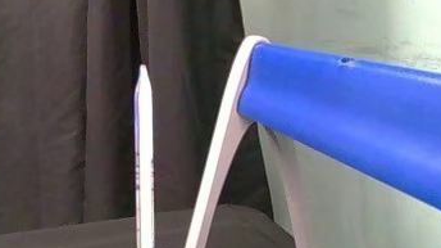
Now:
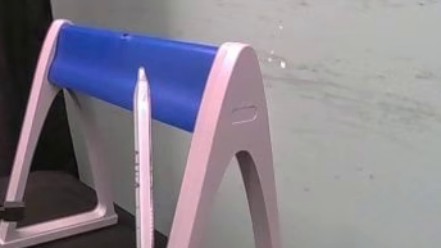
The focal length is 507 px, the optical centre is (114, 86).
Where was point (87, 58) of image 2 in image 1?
[290, 89]
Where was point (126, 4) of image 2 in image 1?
[332, 7]
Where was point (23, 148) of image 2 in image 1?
[206, 192]
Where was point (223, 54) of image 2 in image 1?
out of view
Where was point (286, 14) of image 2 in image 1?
out of view
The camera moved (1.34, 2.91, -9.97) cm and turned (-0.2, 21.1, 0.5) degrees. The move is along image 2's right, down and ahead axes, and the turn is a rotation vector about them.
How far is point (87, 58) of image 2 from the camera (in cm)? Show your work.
In image 1: (290, 89)
Lens distortion: small
Corrected for the turn = (290, 89) rotated by (0.2, -21.1, -0.5) degrees = (97, 86)
Shift in y = 86 - 58 = 28 px
Pixels from centre = 86 - 86 = 0 px
Depth = (focal length × move down - pixels from centre × move ahead) / shift = (507 × 2.91 - 0 × (-9.97)) / 28 = (1475.37 - 0) / 28 = 1475.37 / 28 = 52.7 cm
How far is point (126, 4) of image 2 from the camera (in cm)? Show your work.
In image 1: (332, 7)
Lens distortion: small
Corrected for the turn = (332, 7) rotated by (0.2, -21.1, -0.5) degrees = (133, 11)
Shift in x = 133 - 126 = 7 px, too small to triangulate
Depth ≈ 113.4 cm
